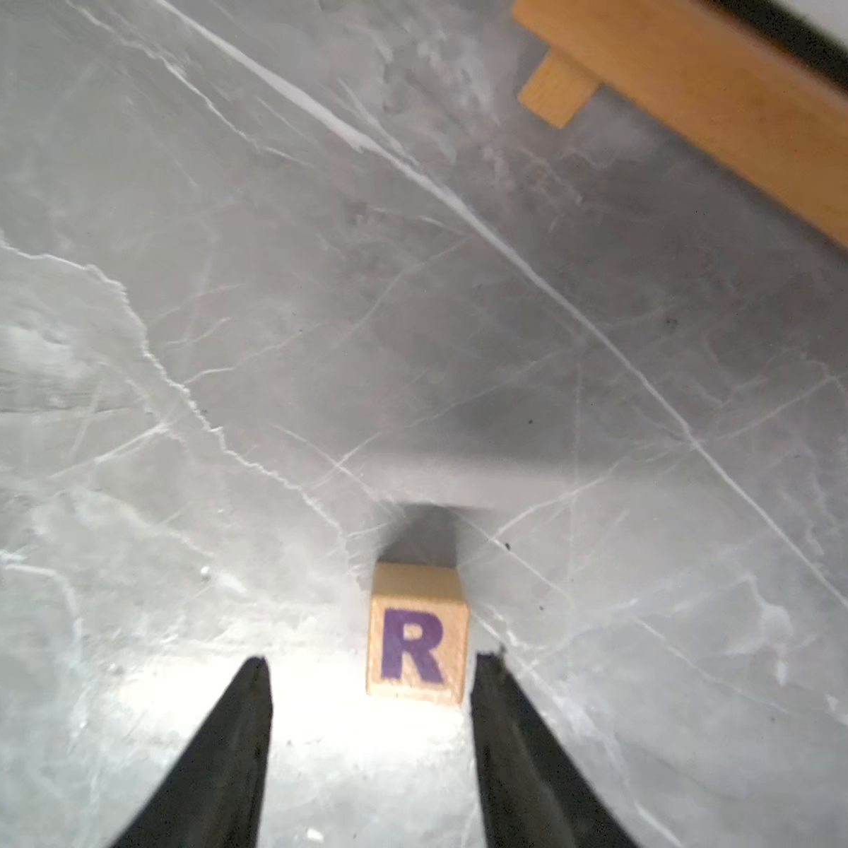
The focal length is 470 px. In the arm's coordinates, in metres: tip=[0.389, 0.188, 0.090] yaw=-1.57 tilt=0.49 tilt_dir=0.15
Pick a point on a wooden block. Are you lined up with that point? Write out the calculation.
Wooden block: at (418, 610)
Spot straight below the gripper: (373, 598)
Error right in the picture ≈ 0.013 m
Error up in the picture ≈ -0.003 m
Picture right, in the arm's axes = (cos(yaw), sin(yaw)) = (cos(-1.57), sin(-1.57)) = (0.001, -1.000)
Picture up, in the arm's axes = (-sin(yaw), cos(yaw)) = (1.000, 0.001)
Move = error right × picture right + error up × picture up = 0.013 × (0.001, -1.000) + (-0.003) × (1.000, 0.001) = (-0.003, -0.013) m
Goal = tip + move = (0.389, 0.188) + (-0.003, -0.013) = (0.386, 0.175) m
Length of the move = √((-0.003)² + (-0.013)²) = 0.013 m
Lined up (within 0.02 m)? 0.013 < 0.02, so yes
